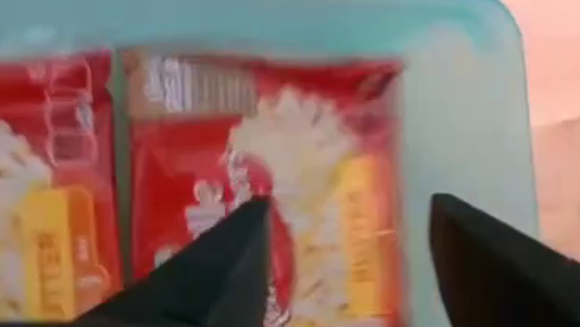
**Tell me the distance from the viewpoint to the spot at pixel (522, 259).**
75 millimeters.

**Tell me the distance from the viewpoint to the spot at pixel (78, 51).**
171 millimeters.

**Tell me the distance from the viewpoint to the spot at pixel (531, 173).**
267 millimeters.

**Tell me the distance from the viewpoint to the spot at pixel (309, 96).**
197 millimeters.

**Tell me the distance from the viewpoint to the spot at pixel (54, 240).**
164 millimeters.

**Tell me the distance from the viewpoint to the spot at pixel (362, 316).**
208 millimeters.

